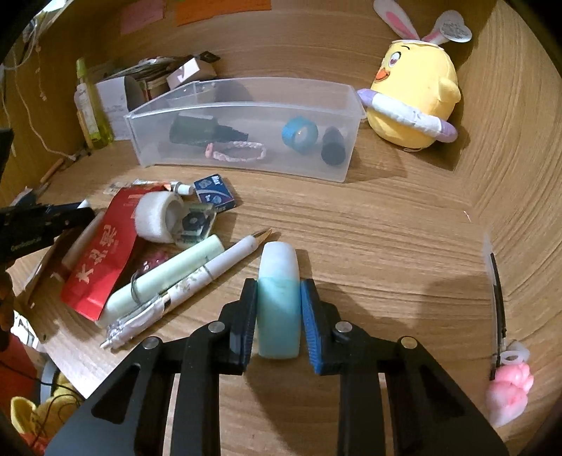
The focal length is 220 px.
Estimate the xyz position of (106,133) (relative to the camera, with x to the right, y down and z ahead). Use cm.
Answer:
(-36.3, -21.2, 31.6)

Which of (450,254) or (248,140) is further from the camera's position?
(248,140)

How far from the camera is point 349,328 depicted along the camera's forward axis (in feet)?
0.247

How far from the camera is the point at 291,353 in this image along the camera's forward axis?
0.327ft

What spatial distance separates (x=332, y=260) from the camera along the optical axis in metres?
0.146

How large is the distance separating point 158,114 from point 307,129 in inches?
6.10

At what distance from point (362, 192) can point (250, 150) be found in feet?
0.381

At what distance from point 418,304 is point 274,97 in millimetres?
321

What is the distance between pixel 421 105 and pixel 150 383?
321 millimetres

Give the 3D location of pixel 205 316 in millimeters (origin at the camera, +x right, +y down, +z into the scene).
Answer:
(-43, 51, 119)

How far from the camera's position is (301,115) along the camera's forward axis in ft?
0.525

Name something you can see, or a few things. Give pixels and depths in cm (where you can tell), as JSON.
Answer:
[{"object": "clear bin", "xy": [347, 140]}, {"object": "worktop", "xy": [386, 246], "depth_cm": 15.3}, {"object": "teal tube", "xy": [279, 301], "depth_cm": 10.7}]

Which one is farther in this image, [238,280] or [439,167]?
[439,167]

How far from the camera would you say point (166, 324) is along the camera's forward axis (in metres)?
0.114

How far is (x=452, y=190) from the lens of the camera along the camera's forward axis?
20.6 centimetres

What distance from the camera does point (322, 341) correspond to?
2.79 inches

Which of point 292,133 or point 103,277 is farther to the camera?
point 292,133

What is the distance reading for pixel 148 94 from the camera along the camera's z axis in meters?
0.296
